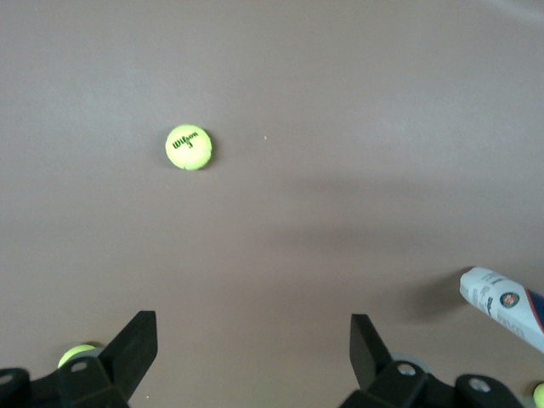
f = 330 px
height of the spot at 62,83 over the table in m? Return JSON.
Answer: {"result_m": 0.000}
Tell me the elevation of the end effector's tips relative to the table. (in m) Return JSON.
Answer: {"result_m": 0.413}
